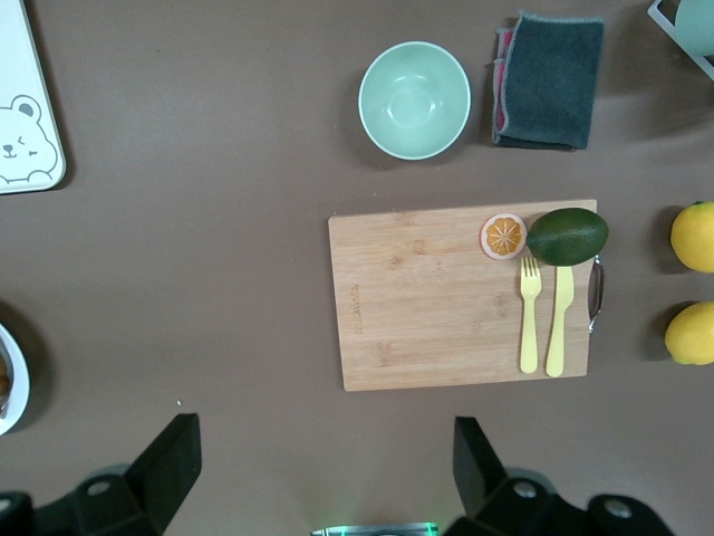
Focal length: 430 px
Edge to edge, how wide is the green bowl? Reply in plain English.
That'd be about 12.0 cm.
